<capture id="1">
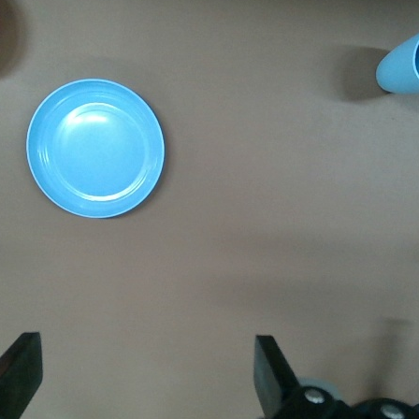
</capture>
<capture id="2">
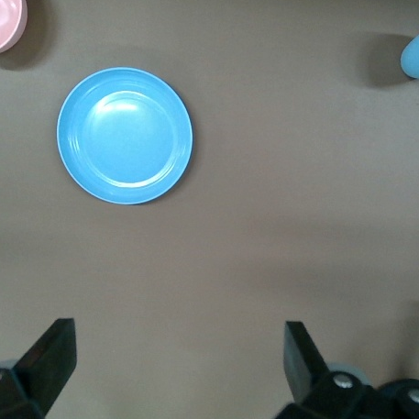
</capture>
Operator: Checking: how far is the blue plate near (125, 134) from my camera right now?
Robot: 21.2 inches
